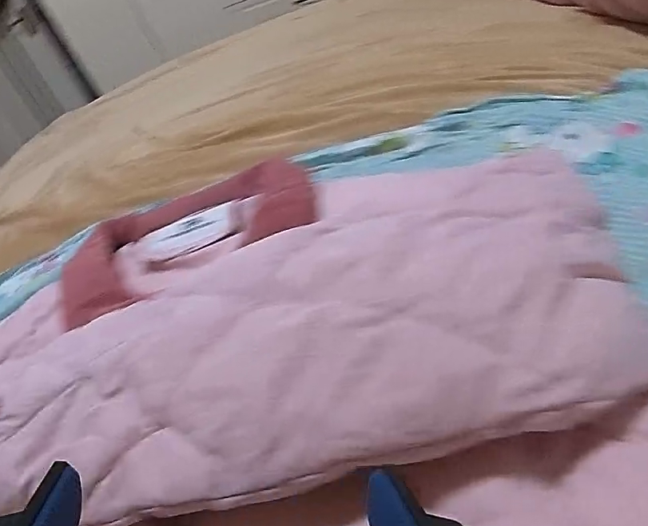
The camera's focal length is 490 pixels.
1. Find the distance between the spot at (345, 254) and the camera. A rough figure will do.
Roughly 248 mm.
2. What's the camera depth reading for the spot at (351, 344)? A rough figure will do.
About 203 mm.
3. Estimate, in the real 3D scene, the distance from the spot at (220, 295) to the spot at (351, 344). A rough figure will do.
I get 82 mm.
4. Does the camera see the spot at (620, 469) from a shorter distance than the spot at (332, 160)? Write 1 for yes and 0 for no.
1
5. Compute the norm of the vector from the spot at (332, 160) to the spot at (620, 469). A rough figure will do.
I'd say 384 mm.
6. Determine the distance from the spot at (365, 435) to the spot at (526, 10). A rough figure will do.
They're about 943 mm apart.
